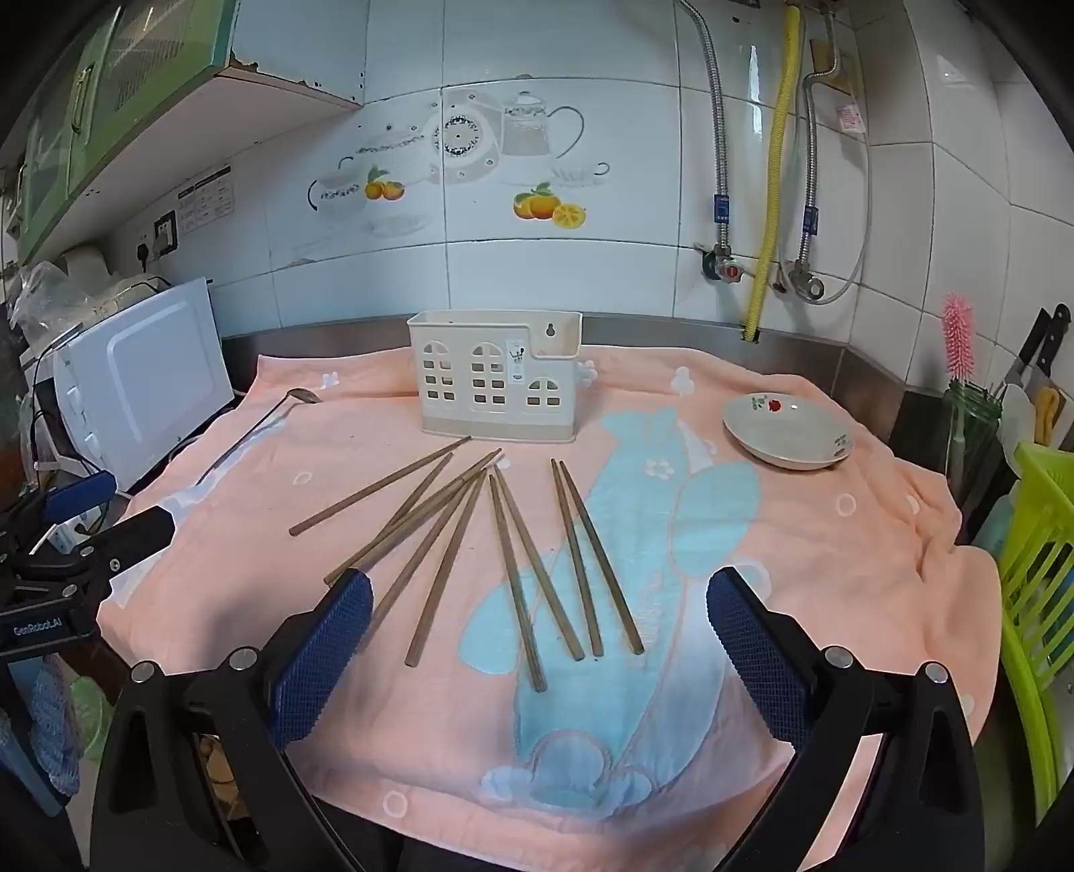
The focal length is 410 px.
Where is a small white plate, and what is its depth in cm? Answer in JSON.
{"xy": [789, 431], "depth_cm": 48.2}
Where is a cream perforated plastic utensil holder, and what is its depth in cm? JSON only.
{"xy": [494, 373], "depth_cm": 44.6}
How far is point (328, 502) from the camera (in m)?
0.39
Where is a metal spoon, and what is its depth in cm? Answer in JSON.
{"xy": [300, 395], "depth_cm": 54.8}
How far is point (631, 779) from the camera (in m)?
0.18
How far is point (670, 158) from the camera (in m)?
0.43
